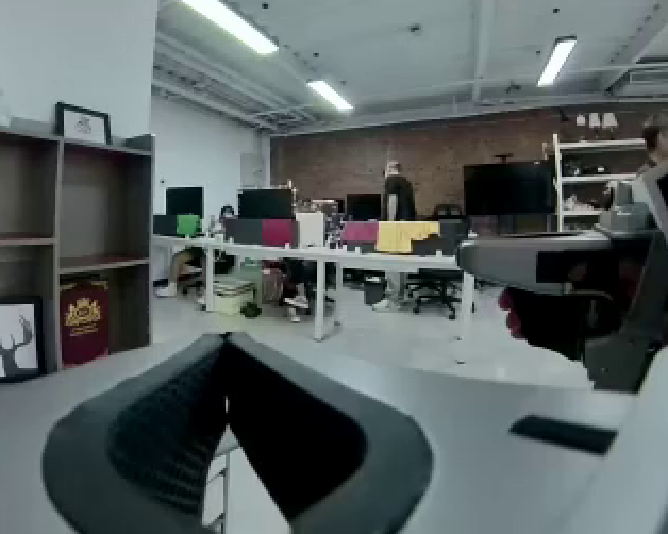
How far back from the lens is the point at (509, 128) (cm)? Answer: 479.6 cm
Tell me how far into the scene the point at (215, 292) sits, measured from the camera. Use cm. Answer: 332.0 cm
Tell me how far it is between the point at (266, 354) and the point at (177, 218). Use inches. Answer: 141.2 in
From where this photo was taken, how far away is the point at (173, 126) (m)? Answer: 3.712 m
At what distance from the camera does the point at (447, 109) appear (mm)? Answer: 4931 mm
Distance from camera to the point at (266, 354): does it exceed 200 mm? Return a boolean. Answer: false
